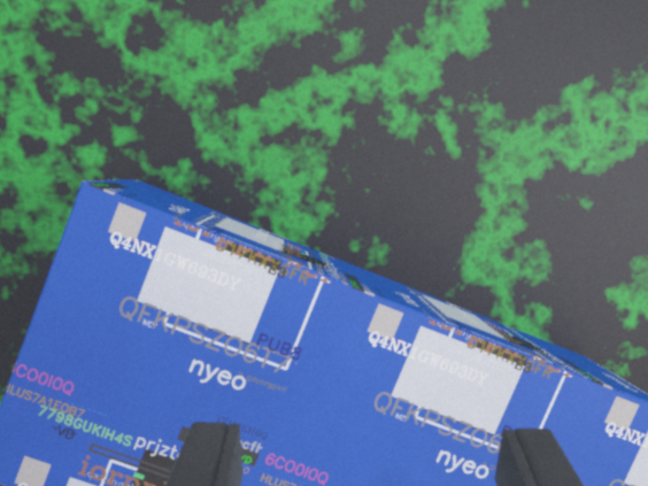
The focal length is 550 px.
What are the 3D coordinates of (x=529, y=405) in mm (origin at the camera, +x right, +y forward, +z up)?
(79, 213, -62)

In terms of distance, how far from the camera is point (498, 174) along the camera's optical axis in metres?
0.28

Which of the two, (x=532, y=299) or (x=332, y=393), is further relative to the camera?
(x=532, y=299)

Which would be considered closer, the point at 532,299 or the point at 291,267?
the point at 291,267

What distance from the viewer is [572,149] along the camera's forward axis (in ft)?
0.91

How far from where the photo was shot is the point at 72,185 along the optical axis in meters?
0.26

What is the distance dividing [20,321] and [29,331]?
0.08 metres

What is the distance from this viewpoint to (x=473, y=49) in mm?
268

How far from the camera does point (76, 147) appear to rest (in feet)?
0.86

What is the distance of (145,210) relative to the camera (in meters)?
0.20

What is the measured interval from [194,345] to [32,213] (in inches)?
4.80

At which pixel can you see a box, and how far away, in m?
[288, 370], 0.206 m

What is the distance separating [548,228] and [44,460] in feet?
0.81

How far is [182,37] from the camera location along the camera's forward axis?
0.26 m

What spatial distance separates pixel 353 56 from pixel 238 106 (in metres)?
0.06

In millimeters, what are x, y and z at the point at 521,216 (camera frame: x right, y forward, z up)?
(99, 279, 13)

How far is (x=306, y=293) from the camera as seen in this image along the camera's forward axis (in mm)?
203

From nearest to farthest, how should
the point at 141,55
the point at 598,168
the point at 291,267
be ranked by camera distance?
1. the point at 291,267
2. the point at 141,55
3. the point at 598,168
